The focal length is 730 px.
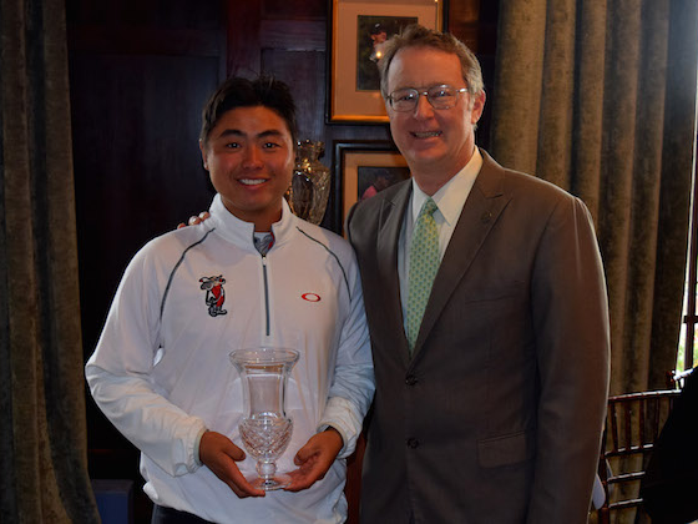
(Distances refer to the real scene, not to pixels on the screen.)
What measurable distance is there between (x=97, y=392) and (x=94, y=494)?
1514 mm

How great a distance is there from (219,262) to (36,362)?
149cm

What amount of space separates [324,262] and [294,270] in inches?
3.4

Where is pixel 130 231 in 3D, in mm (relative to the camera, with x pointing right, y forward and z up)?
(-866, 2873, 121)

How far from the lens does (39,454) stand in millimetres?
2740

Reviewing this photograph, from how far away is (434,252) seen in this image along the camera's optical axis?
5.28ft

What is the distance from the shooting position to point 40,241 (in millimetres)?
2768

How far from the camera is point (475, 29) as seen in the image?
9.37 ft

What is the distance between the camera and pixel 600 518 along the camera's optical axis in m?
1.93

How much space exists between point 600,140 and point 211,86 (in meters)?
1.51

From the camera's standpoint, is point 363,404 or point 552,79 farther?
point 552,79

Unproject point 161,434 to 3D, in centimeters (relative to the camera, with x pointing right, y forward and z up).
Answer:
(-37, 142, -34)

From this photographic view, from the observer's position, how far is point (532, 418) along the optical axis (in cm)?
155

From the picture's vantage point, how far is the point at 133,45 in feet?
9.16

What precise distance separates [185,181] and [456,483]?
1764 mm

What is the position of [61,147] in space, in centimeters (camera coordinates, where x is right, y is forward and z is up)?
(-106, 267, 42)

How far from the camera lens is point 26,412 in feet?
8.79

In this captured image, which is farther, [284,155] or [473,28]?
[473,28]

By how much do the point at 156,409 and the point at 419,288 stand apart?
0.61 metres

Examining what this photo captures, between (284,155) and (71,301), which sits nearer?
(284,155)

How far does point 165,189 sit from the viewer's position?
9.38 feet
